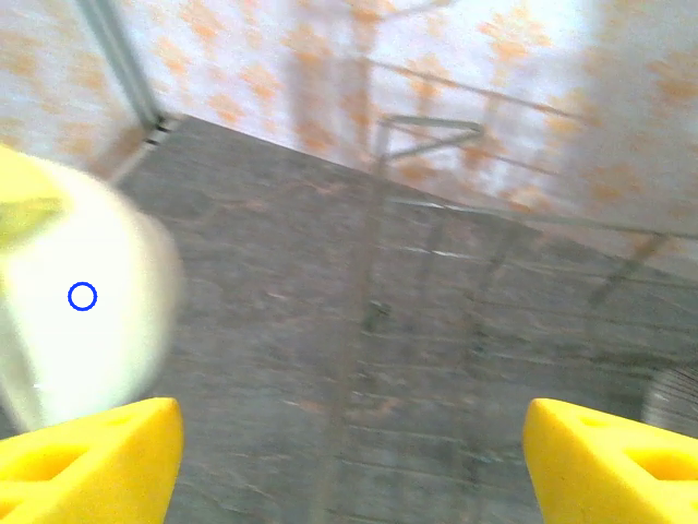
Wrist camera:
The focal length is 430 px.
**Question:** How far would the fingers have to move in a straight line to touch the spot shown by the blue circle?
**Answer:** 9.3 cm

